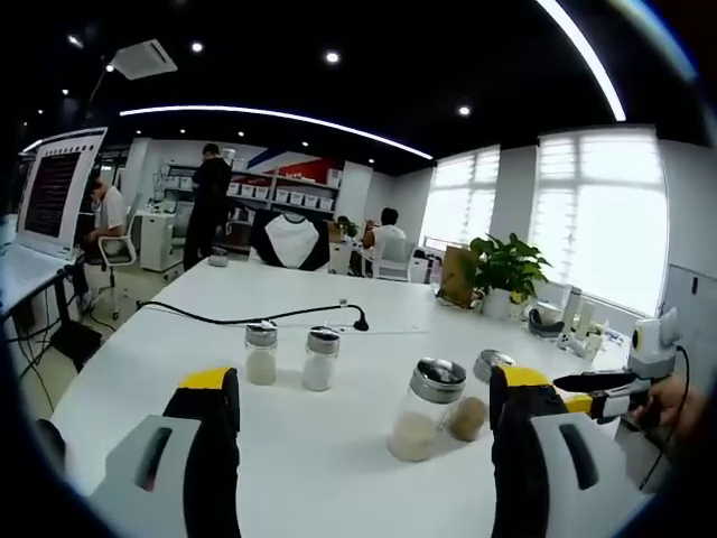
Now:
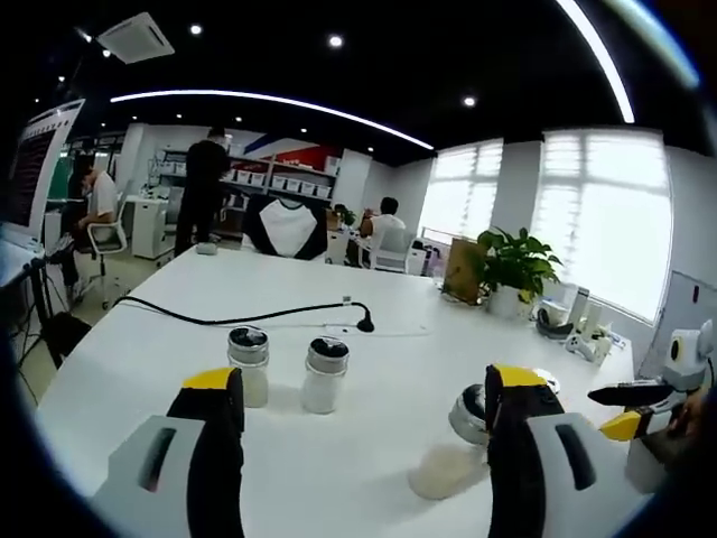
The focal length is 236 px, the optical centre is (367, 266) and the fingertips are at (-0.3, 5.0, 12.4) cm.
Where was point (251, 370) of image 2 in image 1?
[261, 352]
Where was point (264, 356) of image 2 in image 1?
[274, 341]
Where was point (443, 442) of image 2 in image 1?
[411, 410]
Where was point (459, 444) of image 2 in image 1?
[423, 410]
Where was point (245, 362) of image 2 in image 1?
[258, 345]
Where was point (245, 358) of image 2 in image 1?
[259, 341]
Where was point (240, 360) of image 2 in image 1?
[254, 343]
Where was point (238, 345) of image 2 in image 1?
[253, 332]
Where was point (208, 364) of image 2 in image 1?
[218, 358]
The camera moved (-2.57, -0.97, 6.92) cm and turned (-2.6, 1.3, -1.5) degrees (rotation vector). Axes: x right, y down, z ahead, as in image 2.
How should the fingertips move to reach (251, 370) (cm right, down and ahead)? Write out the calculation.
Same point in image 1: (261, 352)
Lens distortion: too large to triangulate
Depth by eye ≈ 20.0 cm
Right of the camera ≈ -11.6 cm
Down from the camera ≈ 10.4 cm
Offset = (right, down, depth) − fingertips = (-11.6, 10.4, 20.0) − (-0.3, 5.0, 12.4) = (-11.3, 5.4, 7.6) cm
Between the fingers? no
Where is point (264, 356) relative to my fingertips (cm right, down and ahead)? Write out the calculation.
Same point in image 1: (274, 341)
Lens distortion: too large to triangulate
Depth by eye ≈ 21.0 cm
Right of the camera ≈ -10.3 cm
Down from the camera ≈ 9.1 cm
Offset = (right, down, depth) − fingertips = (-10.3, 9.1, 21.0) − (-0.3, 5.0, 12.4) = (-10.0, 4.1, 8.6) cm
Between the fingers? no
